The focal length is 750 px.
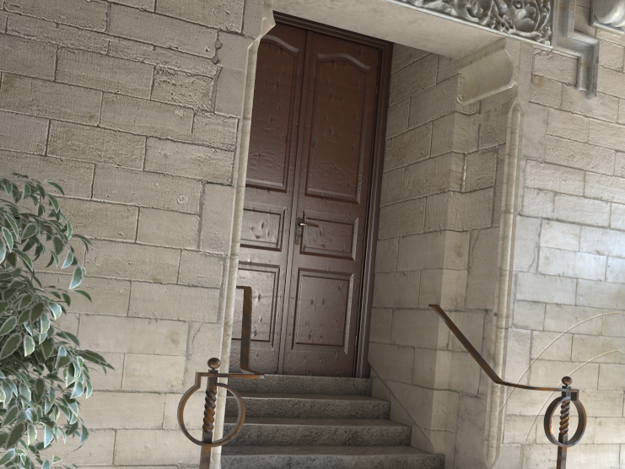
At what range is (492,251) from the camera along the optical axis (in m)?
3.55

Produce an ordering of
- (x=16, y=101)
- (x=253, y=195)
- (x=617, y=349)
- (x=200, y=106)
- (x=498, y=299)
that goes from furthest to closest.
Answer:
(x=253, y=195) > (x=617, y=349) > (x=498, y=299) > (x=200, y=106) > (x=16, y=101)

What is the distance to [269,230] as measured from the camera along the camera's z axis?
14.1 feet

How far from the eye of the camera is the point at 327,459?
3455mm

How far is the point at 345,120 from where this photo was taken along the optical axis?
4519 mm

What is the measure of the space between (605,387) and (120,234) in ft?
8.05

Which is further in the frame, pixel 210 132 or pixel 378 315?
pixel 378 315

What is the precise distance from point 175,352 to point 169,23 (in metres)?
1.25

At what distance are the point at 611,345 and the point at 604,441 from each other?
19.0 inches

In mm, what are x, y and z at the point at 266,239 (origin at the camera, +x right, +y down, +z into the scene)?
(-262, 33, 4281)

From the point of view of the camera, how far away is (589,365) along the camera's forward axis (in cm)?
361

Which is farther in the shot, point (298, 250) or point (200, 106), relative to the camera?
point (298, 250)

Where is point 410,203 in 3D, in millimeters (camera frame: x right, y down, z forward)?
(550, -172, 4188)

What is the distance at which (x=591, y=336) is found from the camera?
3.63 m

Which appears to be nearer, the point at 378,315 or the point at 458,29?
the point at 458,29

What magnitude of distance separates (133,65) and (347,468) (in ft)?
6.63

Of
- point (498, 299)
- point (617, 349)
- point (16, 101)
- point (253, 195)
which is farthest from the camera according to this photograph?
point (253, 195)

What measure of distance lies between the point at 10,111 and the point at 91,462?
127 cm

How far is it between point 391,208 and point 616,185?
4.14 feet

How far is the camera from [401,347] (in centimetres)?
408

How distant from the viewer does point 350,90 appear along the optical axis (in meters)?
4.55

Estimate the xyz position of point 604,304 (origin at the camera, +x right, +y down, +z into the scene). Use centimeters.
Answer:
(147, 35, 367)

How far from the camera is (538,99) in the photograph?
3.59 meters
